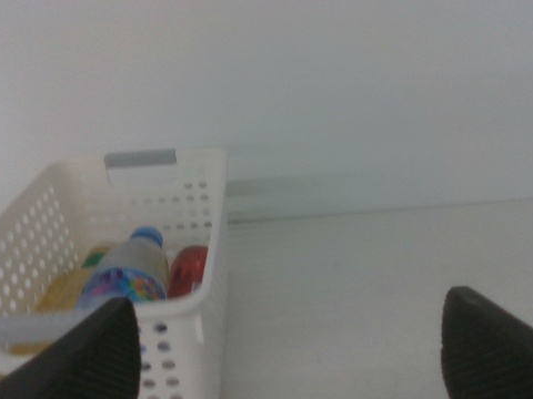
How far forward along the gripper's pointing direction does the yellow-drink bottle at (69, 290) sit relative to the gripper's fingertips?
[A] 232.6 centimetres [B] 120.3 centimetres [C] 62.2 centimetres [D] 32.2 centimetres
D
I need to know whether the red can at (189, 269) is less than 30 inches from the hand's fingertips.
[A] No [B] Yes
B
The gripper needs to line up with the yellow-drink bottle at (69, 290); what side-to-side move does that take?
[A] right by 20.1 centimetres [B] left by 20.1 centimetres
B
